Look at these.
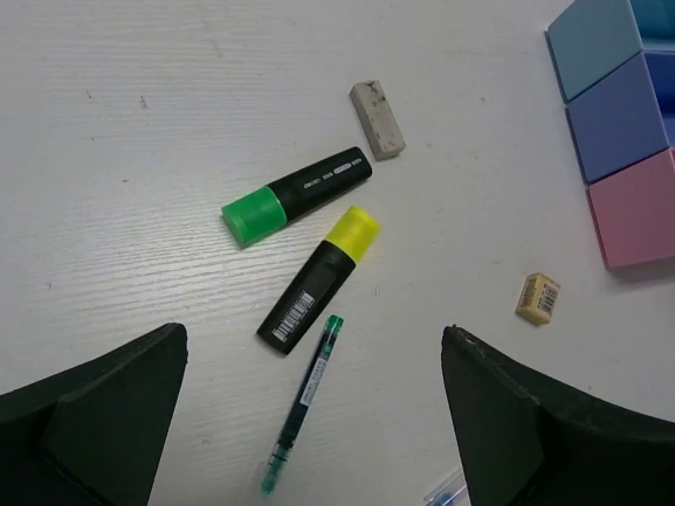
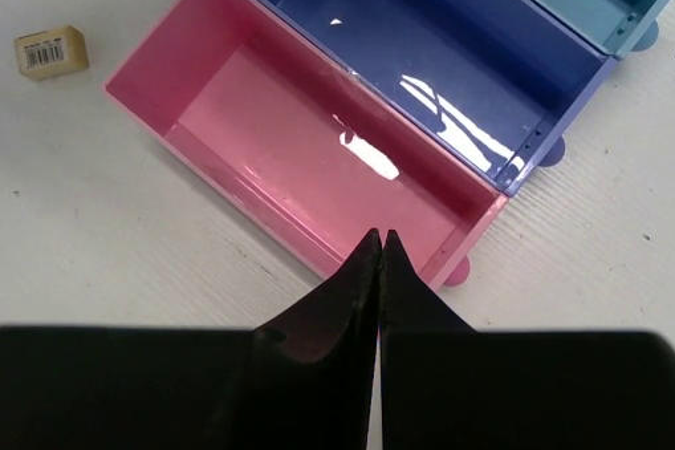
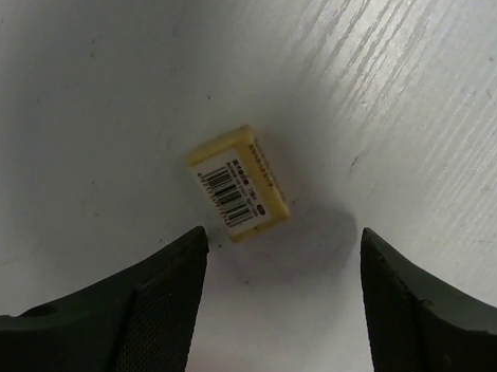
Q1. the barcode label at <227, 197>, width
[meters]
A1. 0.015 m

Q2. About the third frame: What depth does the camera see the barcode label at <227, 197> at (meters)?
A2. 0.133 m

